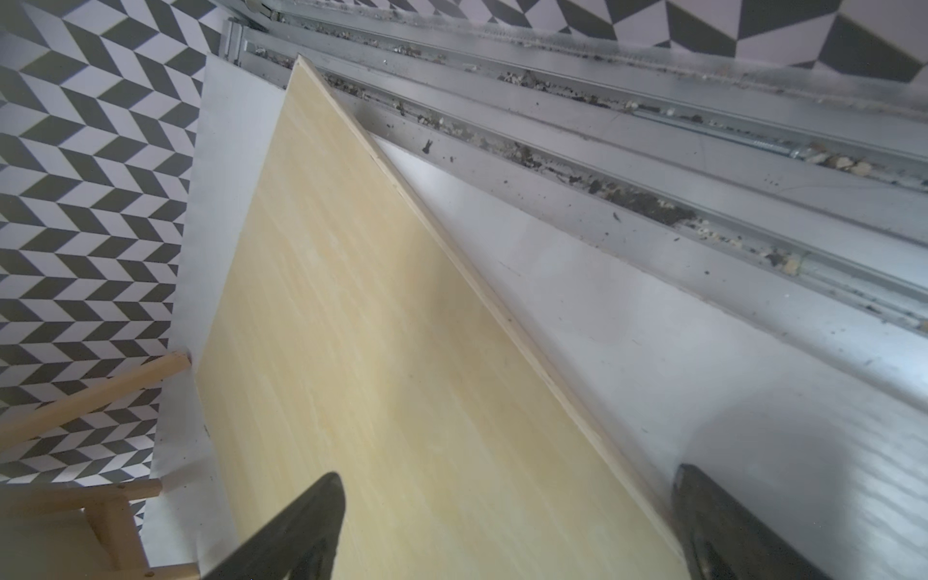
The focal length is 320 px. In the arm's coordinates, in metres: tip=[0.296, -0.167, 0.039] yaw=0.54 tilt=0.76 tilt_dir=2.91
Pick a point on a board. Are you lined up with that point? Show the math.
Board: at (372, 371)
Spot straight below the gripper: (513, 458)
Gap right in the picture ≈ -0.081 m
Gap up in the picture ≈ 0.020 m
Picture right, in the arm's axes = (cos(yaw), sin(yaw)) = (cos(0.54), sin(0.54)) = (0.858, 0.514)
Picture up, in the arm's axes = (-sin(yaw), cos(yaw)) = (-0.514, 0.858)
Move = gap right × picture right + gap up × picture up = -0.081 × (0.858, 0.514) + 0.020 × (-0.514, 0.858) = (-0.080, -0.024) m
Target = tip + move = (0.296, -0.167) + (-0.080, -0.024) = (0.216, -0.191) m
Distance to move = √((-0.080)² + (-0.024)²) = 0.084 m
Lined up (within 0.02 m)? 0.084 ≥ 0.02, so no
